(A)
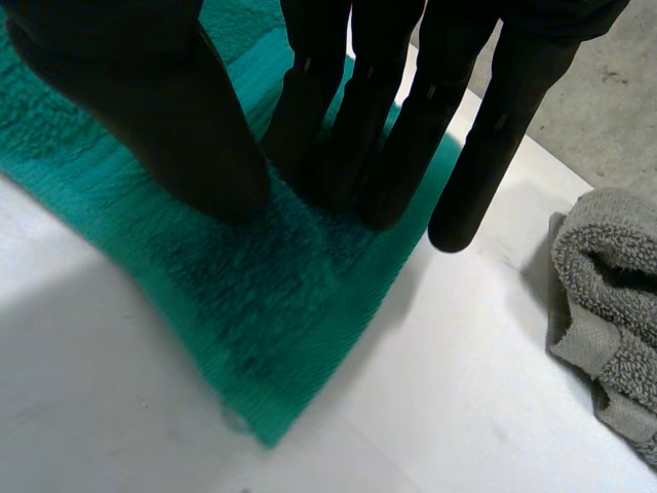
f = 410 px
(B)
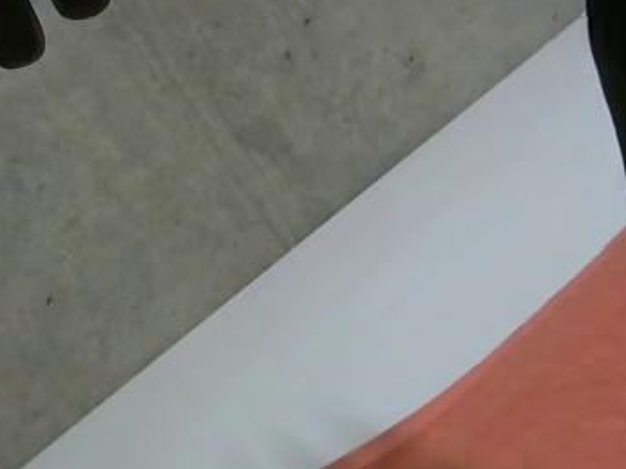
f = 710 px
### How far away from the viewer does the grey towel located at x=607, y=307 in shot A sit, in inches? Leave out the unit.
7.2

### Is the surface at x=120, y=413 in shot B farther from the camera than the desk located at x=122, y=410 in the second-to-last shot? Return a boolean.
True

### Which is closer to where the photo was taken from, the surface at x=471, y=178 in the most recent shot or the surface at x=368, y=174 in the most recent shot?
surface at x=471, y=178 in the most recent shot

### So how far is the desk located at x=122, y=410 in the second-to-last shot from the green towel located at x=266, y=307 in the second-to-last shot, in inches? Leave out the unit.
1.7

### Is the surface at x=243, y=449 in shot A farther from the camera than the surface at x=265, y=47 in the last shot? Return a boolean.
False

